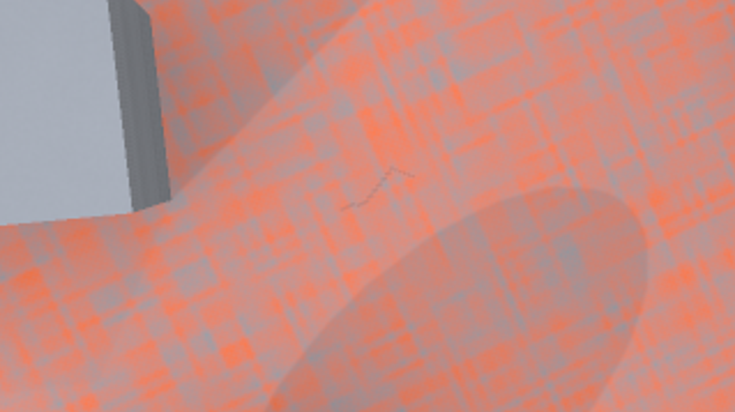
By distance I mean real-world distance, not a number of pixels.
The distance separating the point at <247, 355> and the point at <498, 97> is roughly 7.9 cm.
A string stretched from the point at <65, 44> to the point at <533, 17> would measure 10.8 cm.
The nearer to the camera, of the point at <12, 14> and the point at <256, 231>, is the point at <12, 14>.
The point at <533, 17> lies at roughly 25.5 cm from the camera.
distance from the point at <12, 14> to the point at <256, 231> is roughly 8.0 cm
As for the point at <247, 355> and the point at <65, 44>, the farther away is the point at <247, 355>.
